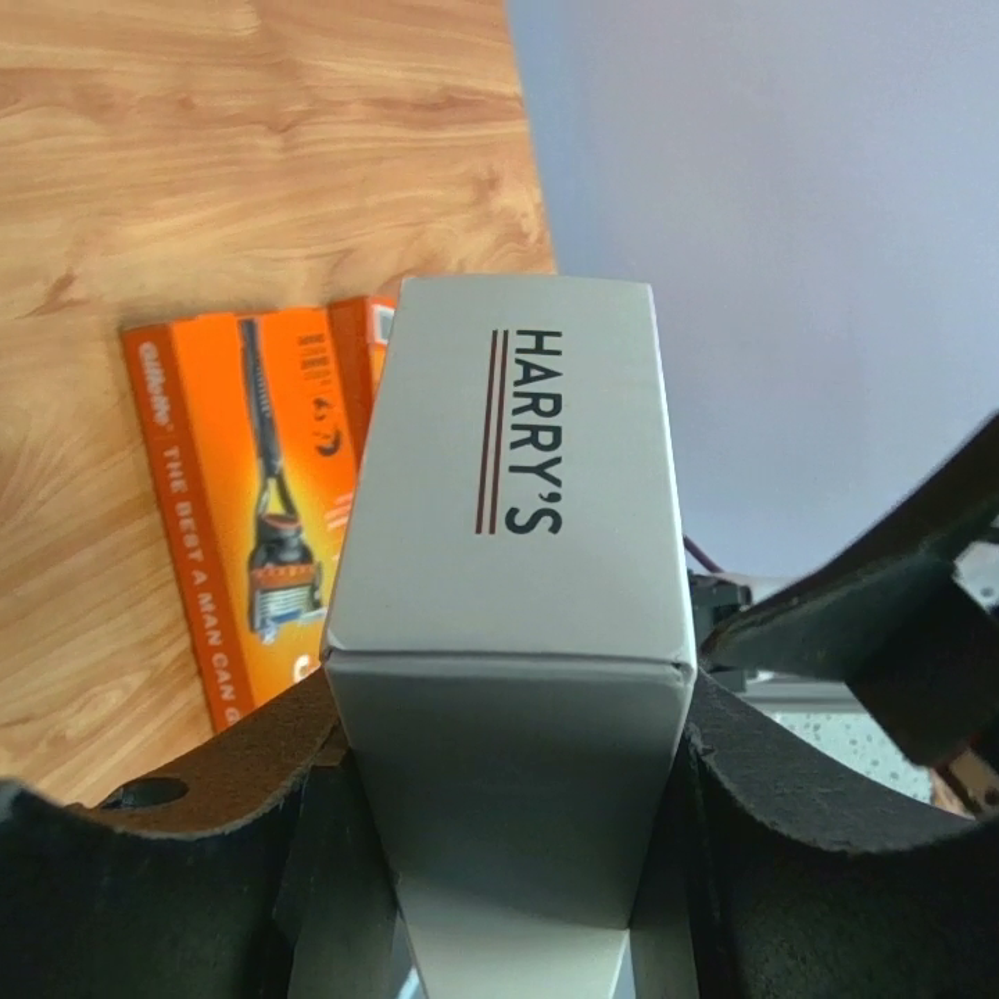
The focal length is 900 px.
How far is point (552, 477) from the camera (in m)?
0.095
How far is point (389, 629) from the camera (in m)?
0.082
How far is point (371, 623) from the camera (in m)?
0.082
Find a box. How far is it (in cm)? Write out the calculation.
Position in the image: (511, 619)
Edges: (325, 637), (692, 634)
Size in the image = sqrt((692 - 325)^2 + (637 - 634)^2) = 367 px
Physical size: about 3.3 cm
Depth = focal length * physical size / size in the image = 900 * 3.3 / 367 = 8.1 cm
